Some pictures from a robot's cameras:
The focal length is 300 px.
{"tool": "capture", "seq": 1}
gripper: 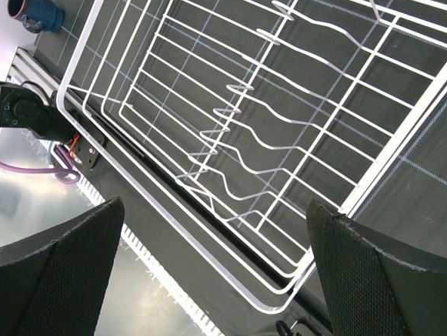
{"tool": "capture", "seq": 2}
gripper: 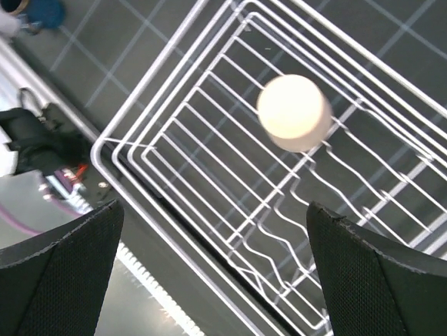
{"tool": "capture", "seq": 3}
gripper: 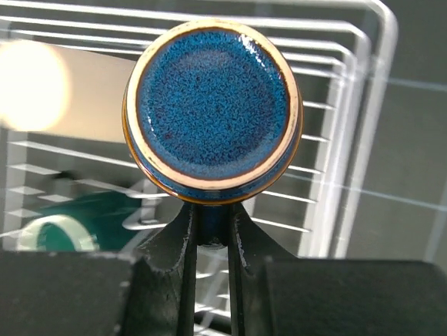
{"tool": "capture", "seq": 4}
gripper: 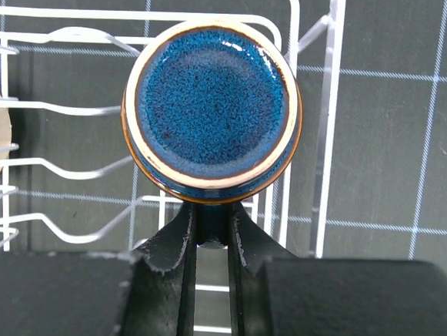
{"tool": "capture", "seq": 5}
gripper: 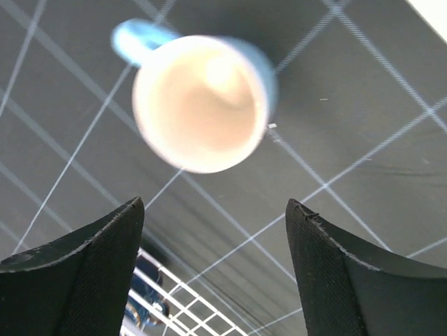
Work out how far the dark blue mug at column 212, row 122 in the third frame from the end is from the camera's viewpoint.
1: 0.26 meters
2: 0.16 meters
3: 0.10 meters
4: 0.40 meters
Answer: 3: 0.10 meters
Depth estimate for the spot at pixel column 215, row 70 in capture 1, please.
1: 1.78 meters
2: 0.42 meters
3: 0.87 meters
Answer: 2: 0.42 meters
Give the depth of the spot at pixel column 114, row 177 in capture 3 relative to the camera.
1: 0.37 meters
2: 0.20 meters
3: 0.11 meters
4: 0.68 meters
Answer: 1: 0.37 meters
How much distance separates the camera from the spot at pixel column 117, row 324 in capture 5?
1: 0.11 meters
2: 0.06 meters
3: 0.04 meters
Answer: 1: 0.11 meters
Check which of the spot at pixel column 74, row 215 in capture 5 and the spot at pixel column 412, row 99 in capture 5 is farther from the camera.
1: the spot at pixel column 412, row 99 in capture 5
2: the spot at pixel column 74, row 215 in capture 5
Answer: 2: the spot at pixel column 74, row 215 in capture 5
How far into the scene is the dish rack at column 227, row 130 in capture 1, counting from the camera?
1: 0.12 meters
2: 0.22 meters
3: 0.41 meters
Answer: 3: 0.41 meters
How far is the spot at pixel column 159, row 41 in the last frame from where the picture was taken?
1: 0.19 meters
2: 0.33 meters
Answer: 1: 0.19 meters
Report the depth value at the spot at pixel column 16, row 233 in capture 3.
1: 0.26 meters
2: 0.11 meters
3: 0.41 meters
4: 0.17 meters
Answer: 3: 0.41 meters
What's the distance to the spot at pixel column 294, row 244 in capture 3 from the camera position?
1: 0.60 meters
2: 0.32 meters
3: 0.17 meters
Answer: 2: 0.32 meters
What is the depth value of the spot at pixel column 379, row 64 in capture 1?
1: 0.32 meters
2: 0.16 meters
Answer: 1: 0.32 meters
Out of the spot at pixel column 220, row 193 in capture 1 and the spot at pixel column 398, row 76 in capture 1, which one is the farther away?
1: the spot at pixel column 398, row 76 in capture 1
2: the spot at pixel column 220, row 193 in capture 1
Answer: 2: the spot at pixel column 220, row 193 in capture 1
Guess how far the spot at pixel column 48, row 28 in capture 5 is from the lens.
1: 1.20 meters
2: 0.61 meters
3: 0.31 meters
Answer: 3: 0.31 meters
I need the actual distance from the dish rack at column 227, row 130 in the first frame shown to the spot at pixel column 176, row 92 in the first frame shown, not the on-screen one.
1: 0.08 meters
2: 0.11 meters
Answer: 2: 0.11 meters
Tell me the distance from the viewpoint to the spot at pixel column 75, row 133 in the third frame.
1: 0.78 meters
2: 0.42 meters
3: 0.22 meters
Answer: 3: 0.22 meters
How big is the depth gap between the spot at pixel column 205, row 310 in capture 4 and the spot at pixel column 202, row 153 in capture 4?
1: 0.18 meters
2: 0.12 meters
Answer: 2: 0.12 meters
